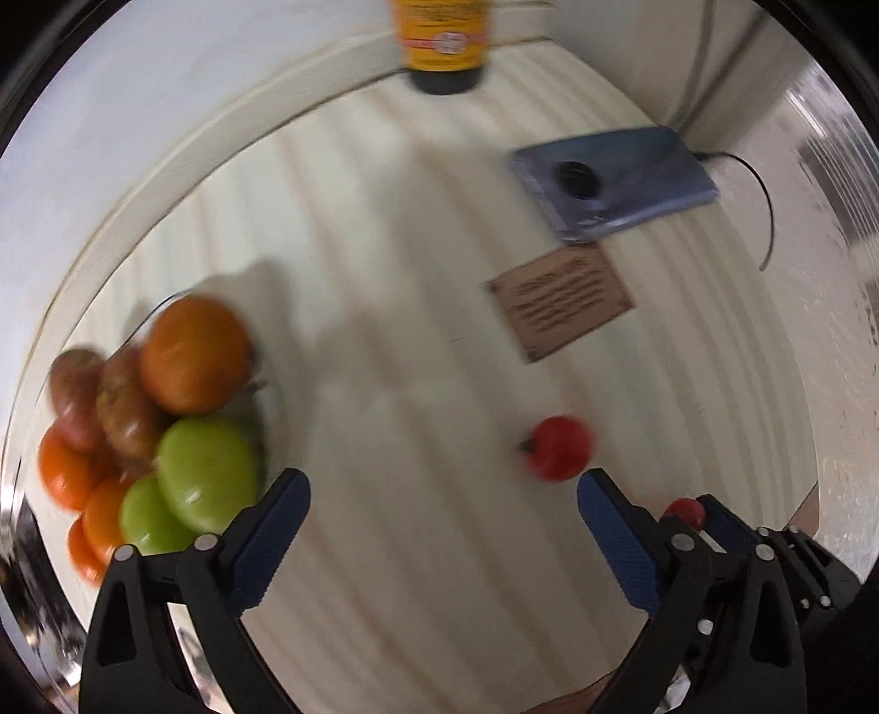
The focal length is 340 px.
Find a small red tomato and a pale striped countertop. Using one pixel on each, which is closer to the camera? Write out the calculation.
Small red tomato: at (560, 448), depth ≈ 14.1 cm
Pale striped countertop: at (417, 307), depth ≈ 17.3 cm
Comparison: 14.1 < 17.3
Answer: small red tomato
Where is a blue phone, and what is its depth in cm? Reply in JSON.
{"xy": [613, 183], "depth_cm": 16.6}
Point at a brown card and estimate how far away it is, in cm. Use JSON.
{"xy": [560, 307], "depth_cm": 16.9}
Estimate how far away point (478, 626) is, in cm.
15.6
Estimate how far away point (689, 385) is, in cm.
16.1
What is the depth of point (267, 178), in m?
0.188
